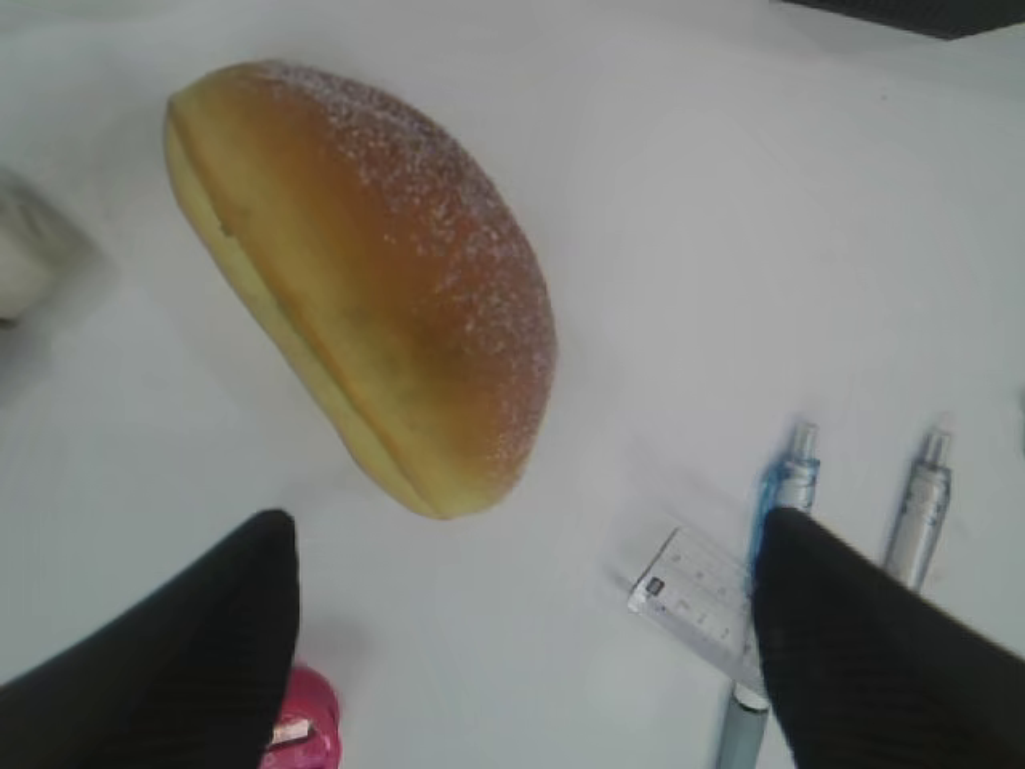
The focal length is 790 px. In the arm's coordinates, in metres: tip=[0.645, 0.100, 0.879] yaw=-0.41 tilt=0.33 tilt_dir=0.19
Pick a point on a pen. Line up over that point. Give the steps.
Pen: pixel (791, 479)
Where the gripper would land: (458, 459)
Offset right in the picture ~ 0.116 m
Offset up in the picture ~ -0.030 m
Picture right, in the arm's axes = (cos(yaw), sin(yaw)) = (cos(-0.41), sin(-0.41)) = (0.917, -0.399)
Picture up, in the arm's axes = (-sin(yaw), cos(yaw)) = (0.399, 0.917)
Move = offset right * picture right + offset up * picture up = 0.116 * (0.917, -0.399) + (-0.030) * (0.399, 0.917) = (0.094, -0.074) m
Target = tip + move = (0.645, 0.100) + (0.094, -0.074) = (0.739, 0.026) m
Distance to move = sqrt(0.094**2 + (-0.074)**2) = 0.120 m
Lined up before moving (within 0.02 m)? 0.120 >= 0.02, so no
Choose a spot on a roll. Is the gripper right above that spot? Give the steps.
Roll: pixel (369, 244)
Where the gripper would land: (458, 459)
Offset right in the picture ~ -0.018 m
Offset up in the picture ~ 0.047 m
Picture right, in the arm's axes = (cos(yaw), sin(yaw)) = (cos(-0.41), sin(-0.41)) = (0.917, -0.399)
Picture up, in the arm's axes = (-sin(yaw), cos(yaw)) = (0.399, 0.917)
Move = offset right * picture right + offset up * picture up = -0.018 * (0.917, -0.399) + 0.047 * (0.399, 0.917) = (0.002, 0.050) m
Target = tip + move = (0.645, 0.100) + (0.002, 0.050) = (0.647, 0.150) m
Distance to move = sqrt(0.002**2 + 0.050**2) = 0.050 m
Lined up (within 0.02 m)? 0.050 >= 0.02, so no
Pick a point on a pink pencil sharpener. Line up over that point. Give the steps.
Pink pencil sharpener: pixel (305, 744)
Where the gripper would land: (458, 459)
Offset right in the picture ~ -0.035 m
Offset up in the picture ~ -0.086 m
Picture right, in the arm's axes = (cos(yaw), sin(yaw)) = (cos(-0.41), sin(-0.41)) = (0.917, -0.399)
Picture up, in the arm's axes = (-sin(yaw), cos(yaw)) = (0.399, 0.917)
Move = offset right * picture right + offset up * picture up = -0.035 * (0.917, -0.399) + (-0.086) * (0.399, 0.917) = (-0.066, -0.065) m
Target = tip + move = (0.645, 0.100) + (-0.066, -0.065) = (0.579, 0.035) m
Distance to move = sqrt((-0.066)**2 + (-0.065)**2) = 0.093 m
Lined up before moving (within 0.02 m)? 0.093 >= 0.02, so no
